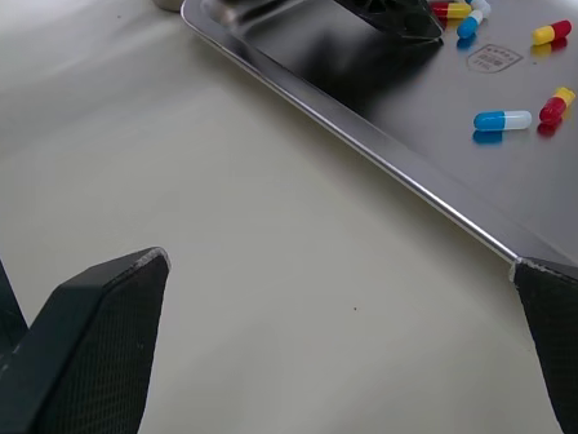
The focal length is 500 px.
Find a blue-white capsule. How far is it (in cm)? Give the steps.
Position in the image: (488, 122)
Opposite edges: (474, 121), (530, 121)
Apparent size = 530 - 474 = 56 px
Real size: about 2.2 cm
Depth = focal length * real size / apparent size = 500 * 2.2 / 56 = 19.6 cm
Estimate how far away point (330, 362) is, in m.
0.151
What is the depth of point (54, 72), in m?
0.311
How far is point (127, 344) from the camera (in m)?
0.078
